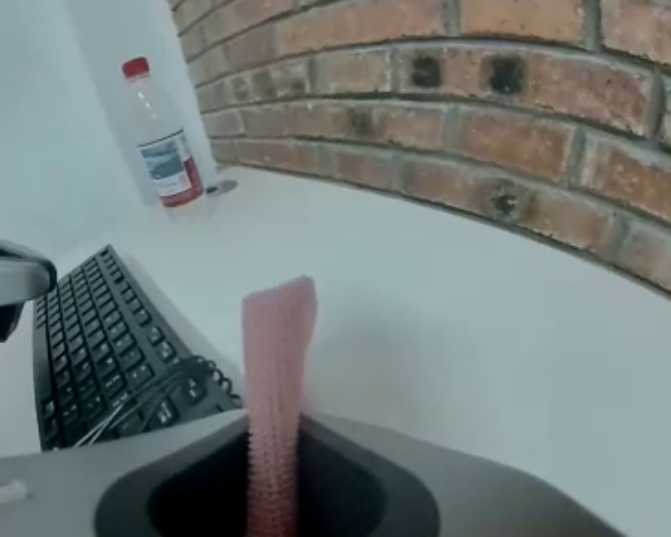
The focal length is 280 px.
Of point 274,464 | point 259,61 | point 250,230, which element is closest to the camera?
point 274,464

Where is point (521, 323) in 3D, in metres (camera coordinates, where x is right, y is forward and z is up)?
(0.140, 0.193, -0.039)

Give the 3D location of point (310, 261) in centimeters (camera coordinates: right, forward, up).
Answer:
(-2.4, 26.9, 0.7)

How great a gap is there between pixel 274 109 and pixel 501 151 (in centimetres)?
33.0

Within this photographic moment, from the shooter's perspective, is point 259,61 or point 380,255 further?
point 259,61

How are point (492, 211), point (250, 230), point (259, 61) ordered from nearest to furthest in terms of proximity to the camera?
point (492, 211) → point (250, 230) → point (259, 61)

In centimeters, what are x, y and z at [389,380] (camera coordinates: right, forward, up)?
(3.5, 16.8, -6.9)

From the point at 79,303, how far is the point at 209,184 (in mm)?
350

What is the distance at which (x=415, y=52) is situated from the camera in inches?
9.65

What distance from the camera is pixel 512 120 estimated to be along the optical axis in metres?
0.23

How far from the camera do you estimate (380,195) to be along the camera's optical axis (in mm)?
369

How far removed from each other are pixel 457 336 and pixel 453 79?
0.24m

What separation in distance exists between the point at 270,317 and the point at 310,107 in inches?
14.29

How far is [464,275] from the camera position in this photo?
0.24 metres

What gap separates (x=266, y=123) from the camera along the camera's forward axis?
0.43 meters

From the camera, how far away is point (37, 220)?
36.6 centimetres

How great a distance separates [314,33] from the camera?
0.953 feet

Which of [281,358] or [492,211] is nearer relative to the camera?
[281,358]

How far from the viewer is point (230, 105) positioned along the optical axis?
460mm

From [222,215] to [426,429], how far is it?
0.35m

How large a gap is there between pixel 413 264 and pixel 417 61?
20.8 centimetres

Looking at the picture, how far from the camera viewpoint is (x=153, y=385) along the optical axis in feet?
0.44

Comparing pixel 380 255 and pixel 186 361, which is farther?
pixel 380 255
